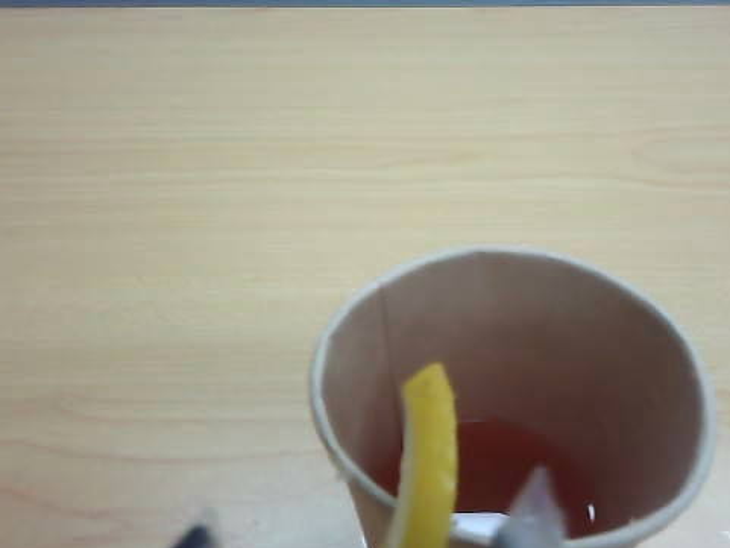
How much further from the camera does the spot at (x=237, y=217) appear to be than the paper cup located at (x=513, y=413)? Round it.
13 cm
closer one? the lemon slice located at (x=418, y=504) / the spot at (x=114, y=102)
the lemon slice located at (x=418, y=504)
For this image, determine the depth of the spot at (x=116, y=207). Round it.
33 cm
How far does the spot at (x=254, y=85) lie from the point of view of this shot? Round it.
41 cm
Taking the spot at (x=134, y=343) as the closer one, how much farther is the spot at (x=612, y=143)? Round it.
9 cm
